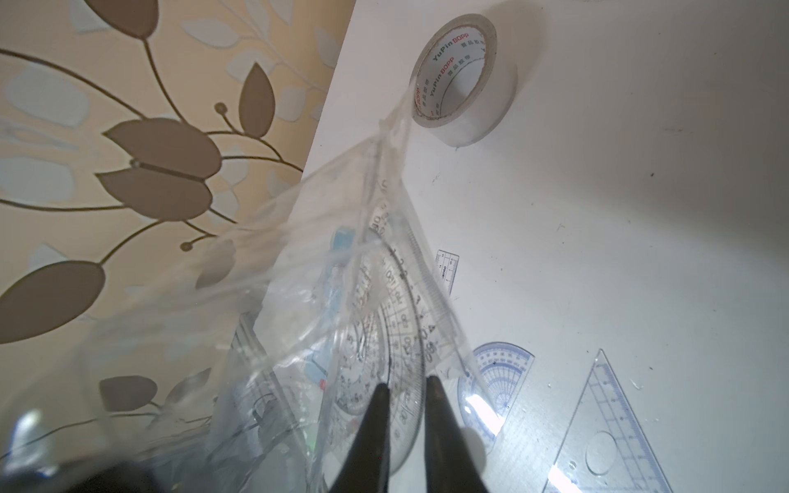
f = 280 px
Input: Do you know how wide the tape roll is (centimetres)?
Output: 10.1cm
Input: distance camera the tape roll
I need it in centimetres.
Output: 29.5cm
